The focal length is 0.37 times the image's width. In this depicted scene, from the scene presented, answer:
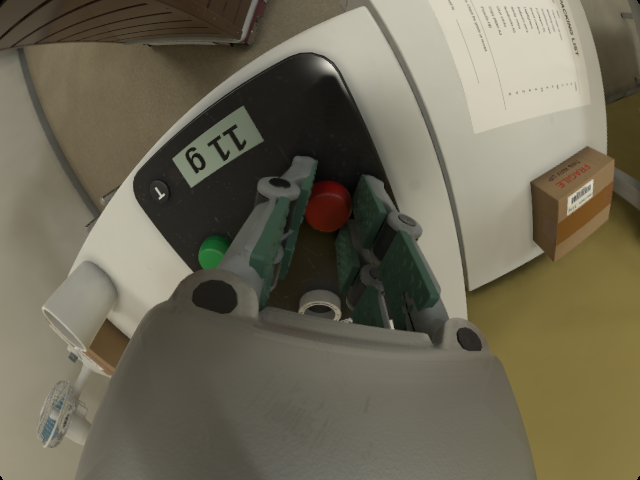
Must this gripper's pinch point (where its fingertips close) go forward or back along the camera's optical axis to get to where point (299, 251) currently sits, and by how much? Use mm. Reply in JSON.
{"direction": "forward", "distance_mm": 38}

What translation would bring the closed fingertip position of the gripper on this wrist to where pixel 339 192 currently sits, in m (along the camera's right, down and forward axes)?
(0.007, -0.015, 0.002)

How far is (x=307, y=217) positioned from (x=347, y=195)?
26 millimetres

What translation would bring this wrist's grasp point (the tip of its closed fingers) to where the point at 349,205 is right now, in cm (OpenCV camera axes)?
(1.3, -0.8, 0.6)

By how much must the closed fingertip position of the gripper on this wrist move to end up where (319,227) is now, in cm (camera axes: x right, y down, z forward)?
(-0.4, 0.4, 1.1)

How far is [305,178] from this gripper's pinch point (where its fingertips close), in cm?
3.5

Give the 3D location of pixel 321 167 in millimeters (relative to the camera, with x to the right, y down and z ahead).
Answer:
(1, -42, 133)

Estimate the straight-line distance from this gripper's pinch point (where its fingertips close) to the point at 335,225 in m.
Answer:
0.012

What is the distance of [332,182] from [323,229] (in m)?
0.028

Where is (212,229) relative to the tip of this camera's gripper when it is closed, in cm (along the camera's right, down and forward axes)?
(-8.0, 0.4, 3.0)

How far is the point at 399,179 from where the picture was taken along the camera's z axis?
0.153m

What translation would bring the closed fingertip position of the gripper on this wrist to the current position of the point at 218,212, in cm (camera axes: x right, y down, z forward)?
(-7.2, -0.7, 2.3)

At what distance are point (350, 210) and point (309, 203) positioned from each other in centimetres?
2.4

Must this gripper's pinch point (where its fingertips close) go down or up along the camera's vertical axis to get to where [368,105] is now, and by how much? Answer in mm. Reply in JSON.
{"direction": "up", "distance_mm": 70}

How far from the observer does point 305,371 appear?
0.030 m

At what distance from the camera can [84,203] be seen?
0.896 metres

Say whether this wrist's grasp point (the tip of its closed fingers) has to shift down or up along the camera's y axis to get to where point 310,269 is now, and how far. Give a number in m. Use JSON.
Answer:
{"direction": "down", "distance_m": 0.033}

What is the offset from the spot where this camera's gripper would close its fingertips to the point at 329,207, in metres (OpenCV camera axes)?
(0.001, -0.007, 0.004)

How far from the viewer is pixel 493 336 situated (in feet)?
1.035

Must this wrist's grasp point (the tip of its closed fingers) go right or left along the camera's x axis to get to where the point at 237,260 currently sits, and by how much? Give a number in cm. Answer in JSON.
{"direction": "left", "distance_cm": 2.3}
